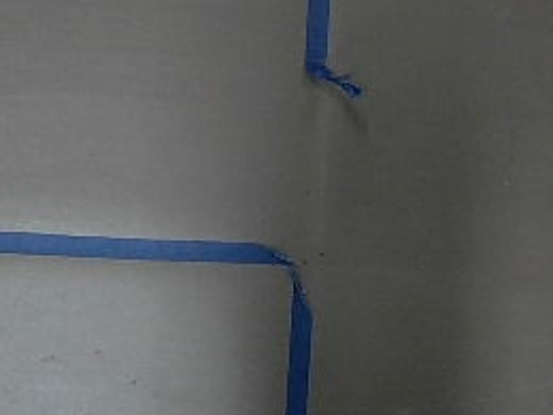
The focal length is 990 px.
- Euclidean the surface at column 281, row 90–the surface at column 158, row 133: 6.0 cm
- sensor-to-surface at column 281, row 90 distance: 45.6 cm
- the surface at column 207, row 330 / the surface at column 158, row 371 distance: 3.0 cm
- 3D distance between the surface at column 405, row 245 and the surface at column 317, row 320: 5.4 cm
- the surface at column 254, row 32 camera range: 45.3 cm
